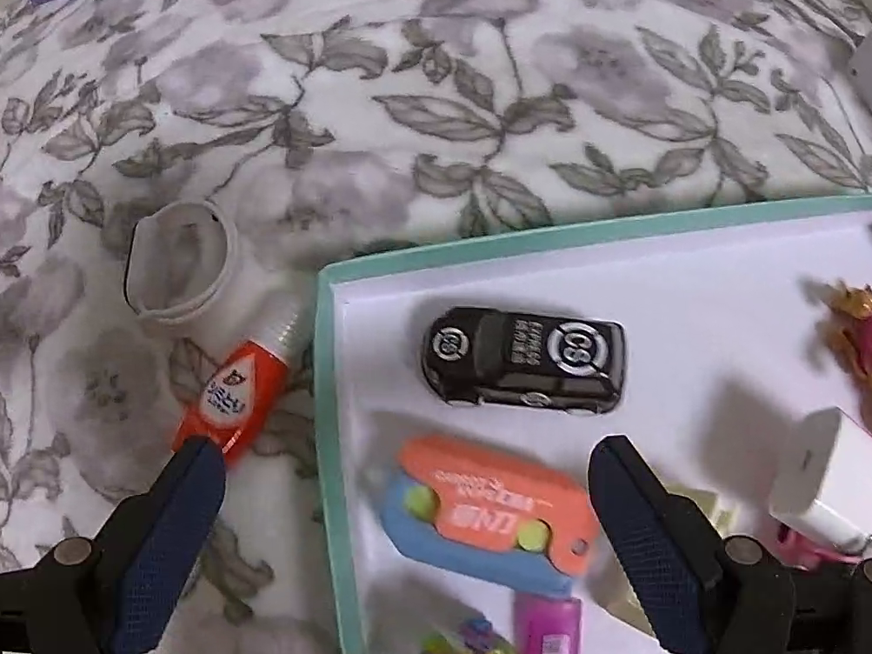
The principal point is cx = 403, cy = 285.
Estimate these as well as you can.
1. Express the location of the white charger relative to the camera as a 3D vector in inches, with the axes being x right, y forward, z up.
(5.5, 4.9, -2.3)
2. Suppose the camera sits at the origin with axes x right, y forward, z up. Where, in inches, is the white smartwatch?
(-3.9, 8.9, 0.6)
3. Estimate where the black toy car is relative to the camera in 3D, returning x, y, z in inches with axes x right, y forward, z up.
(1.5, 6.5, -0.9)
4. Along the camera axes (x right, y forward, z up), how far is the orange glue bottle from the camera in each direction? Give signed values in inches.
(-2.4, 7.2, -1.4)
